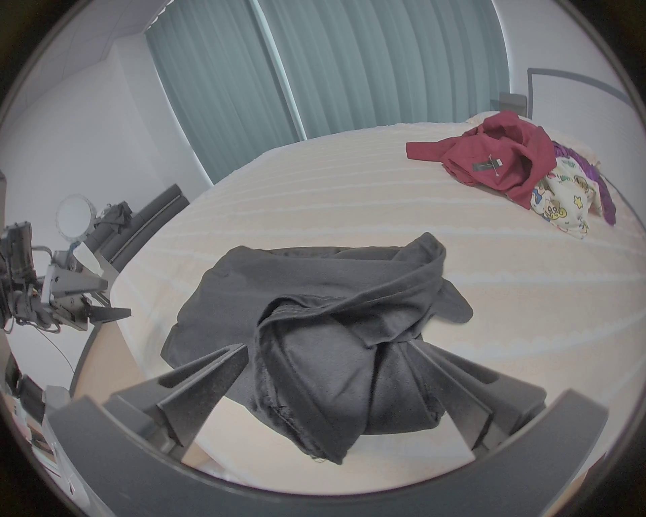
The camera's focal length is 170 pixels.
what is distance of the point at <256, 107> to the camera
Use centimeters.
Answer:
Close to 128.5cm.
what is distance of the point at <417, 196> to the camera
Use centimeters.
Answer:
Close to 27.1cm.
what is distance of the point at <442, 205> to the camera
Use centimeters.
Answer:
Close to 23.8cm.
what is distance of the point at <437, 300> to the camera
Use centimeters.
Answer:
Close to 13.4cm.
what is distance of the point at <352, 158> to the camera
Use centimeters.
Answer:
Close to 51.8cm.
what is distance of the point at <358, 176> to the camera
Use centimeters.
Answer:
Close to 39.0cm.
